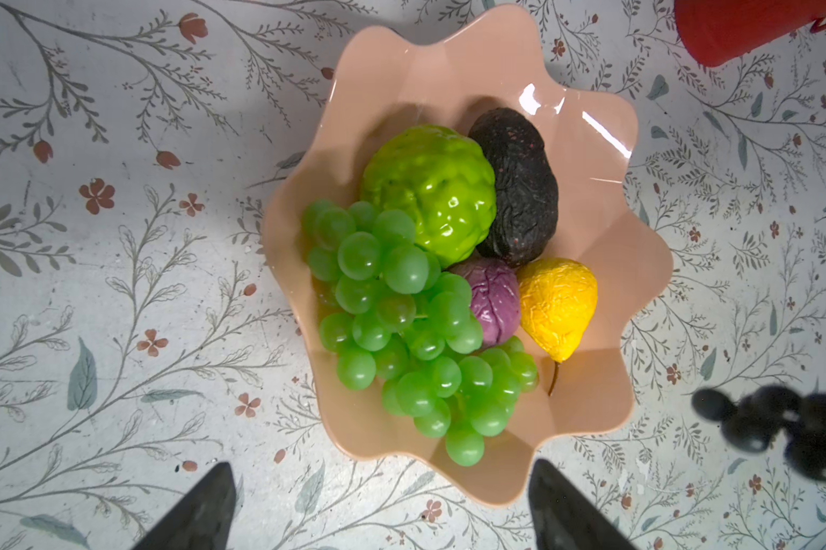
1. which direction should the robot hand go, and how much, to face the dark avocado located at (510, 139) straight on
77mm right; 60mm up
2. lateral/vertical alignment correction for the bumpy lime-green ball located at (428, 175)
25mm right; 50mm up
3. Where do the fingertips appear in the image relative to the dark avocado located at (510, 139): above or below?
below
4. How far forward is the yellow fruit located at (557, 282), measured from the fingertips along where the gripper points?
129mm
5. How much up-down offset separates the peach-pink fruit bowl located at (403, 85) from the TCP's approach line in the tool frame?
86mm up
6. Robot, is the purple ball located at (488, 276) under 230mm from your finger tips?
yes
